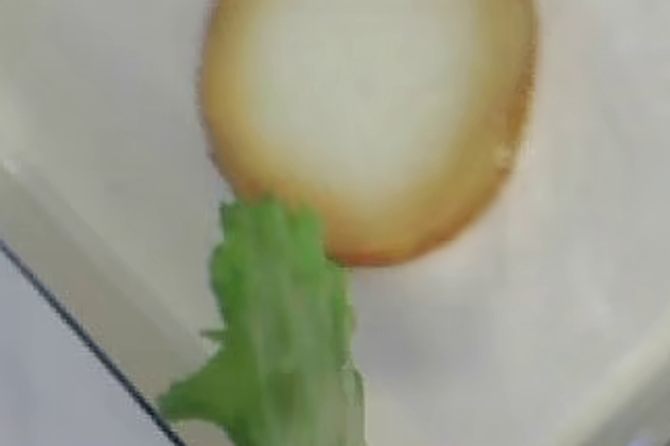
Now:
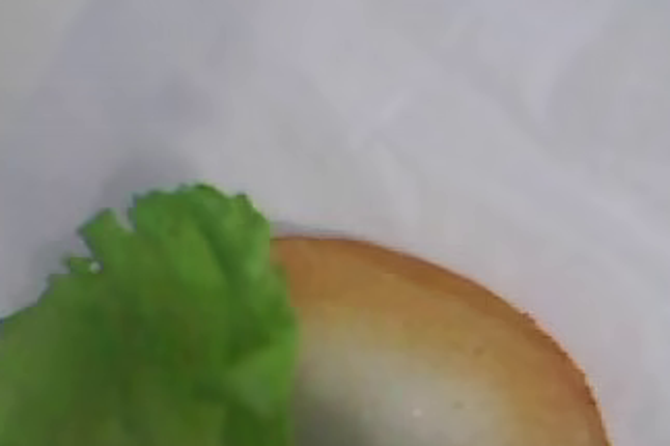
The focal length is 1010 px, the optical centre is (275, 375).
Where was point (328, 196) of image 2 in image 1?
out of view
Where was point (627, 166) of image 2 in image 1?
out of view
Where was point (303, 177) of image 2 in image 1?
out of view
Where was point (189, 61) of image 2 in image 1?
out of view
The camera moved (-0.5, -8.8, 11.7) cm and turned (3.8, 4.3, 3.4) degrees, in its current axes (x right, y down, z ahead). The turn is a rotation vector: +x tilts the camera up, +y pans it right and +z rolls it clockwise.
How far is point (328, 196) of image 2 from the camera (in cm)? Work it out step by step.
Match in image 1: out of view, so can't triangulate
Estimated depth ≈ 17.5 cm
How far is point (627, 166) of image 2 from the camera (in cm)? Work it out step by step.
Match in image 1: out of view, so can't triangulate
Estimated depth ≈ 16.0 cm
